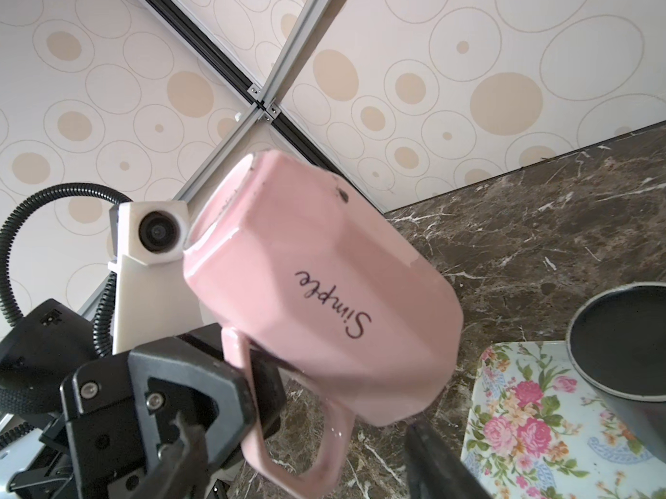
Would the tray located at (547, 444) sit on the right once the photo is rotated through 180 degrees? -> no
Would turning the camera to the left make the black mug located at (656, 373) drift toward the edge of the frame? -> yes
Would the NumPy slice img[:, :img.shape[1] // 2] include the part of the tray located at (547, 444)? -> no
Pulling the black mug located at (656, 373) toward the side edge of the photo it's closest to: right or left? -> right
